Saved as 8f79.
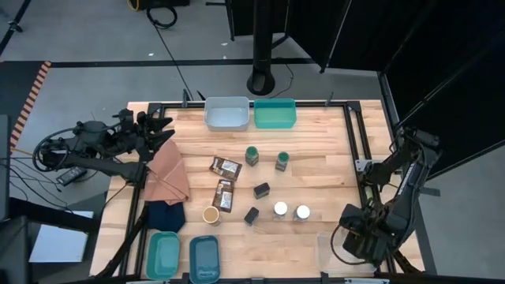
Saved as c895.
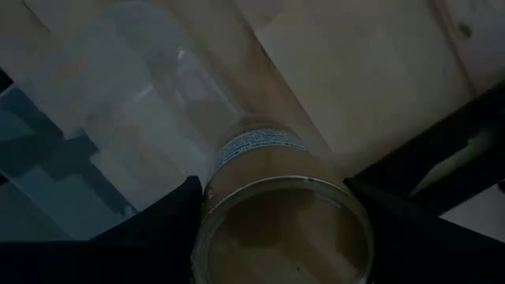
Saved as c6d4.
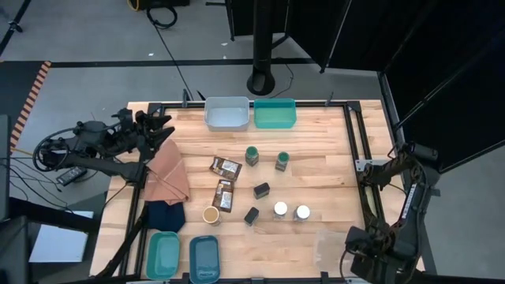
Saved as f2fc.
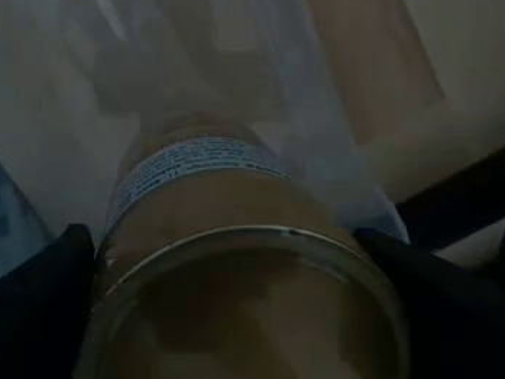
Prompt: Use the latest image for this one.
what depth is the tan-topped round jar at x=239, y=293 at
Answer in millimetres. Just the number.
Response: 80

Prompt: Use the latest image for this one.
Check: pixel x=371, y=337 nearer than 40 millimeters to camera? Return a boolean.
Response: false

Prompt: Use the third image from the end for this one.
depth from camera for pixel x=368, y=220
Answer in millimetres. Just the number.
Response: 83

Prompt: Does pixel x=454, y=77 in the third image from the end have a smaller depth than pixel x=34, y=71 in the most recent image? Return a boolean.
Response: false

